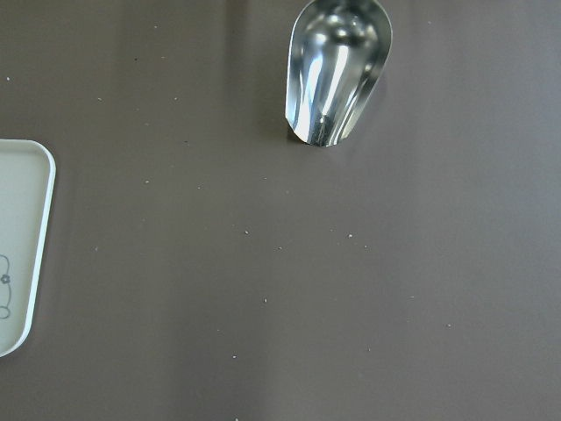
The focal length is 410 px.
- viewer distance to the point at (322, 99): 15.9 inches.
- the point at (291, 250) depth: 15.7 inches.
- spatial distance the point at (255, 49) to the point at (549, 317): 15.5 inches.
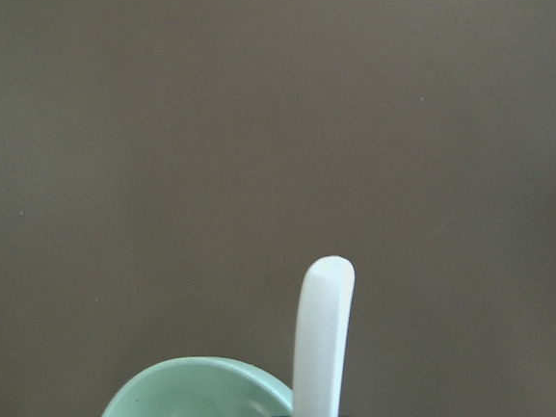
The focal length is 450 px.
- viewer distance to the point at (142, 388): 9.3 inches.
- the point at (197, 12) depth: 12.0 inches.
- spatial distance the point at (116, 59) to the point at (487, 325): 11.7 inches.
